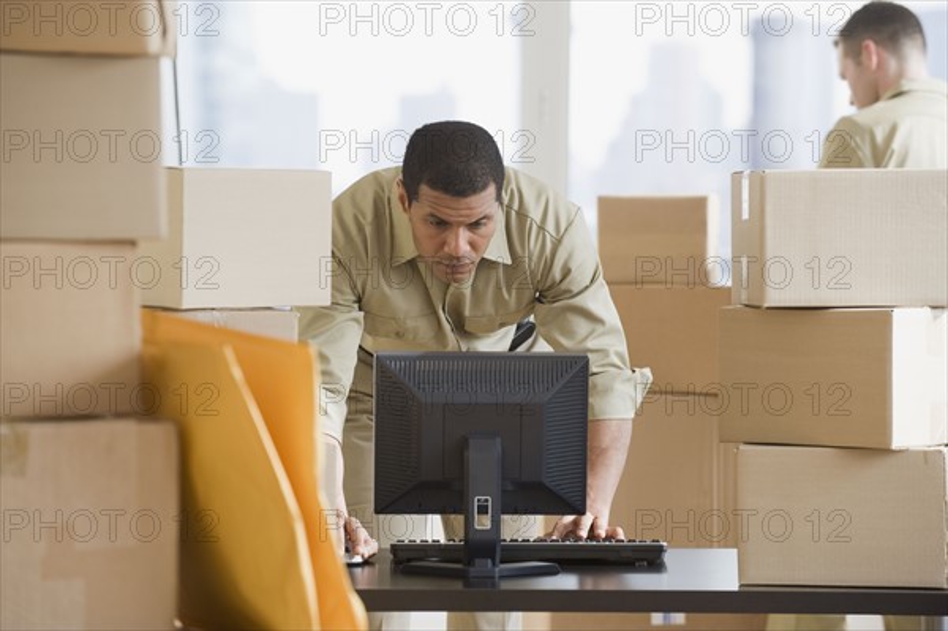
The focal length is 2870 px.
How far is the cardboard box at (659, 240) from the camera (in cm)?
745.5
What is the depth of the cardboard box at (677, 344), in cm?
741.3
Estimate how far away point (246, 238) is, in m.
4.00
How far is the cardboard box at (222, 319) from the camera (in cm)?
384.7
